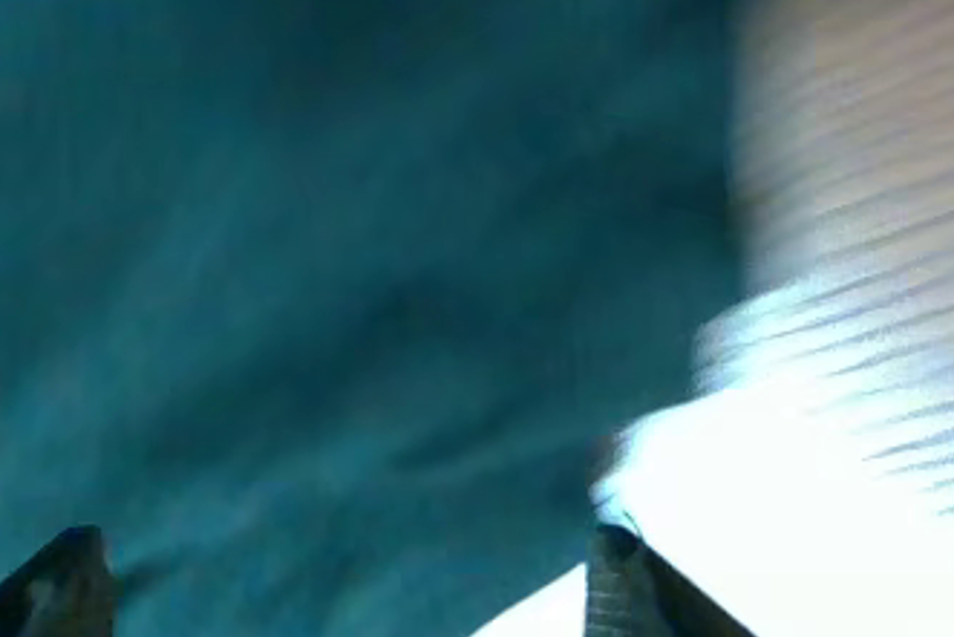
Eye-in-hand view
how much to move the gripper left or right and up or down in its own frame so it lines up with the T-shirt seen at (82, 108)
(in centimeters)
Move 4.8 cm left and 2.6 cm up.
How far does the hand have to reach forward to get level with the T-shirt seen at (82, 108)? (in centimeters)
9.1 cm or so.
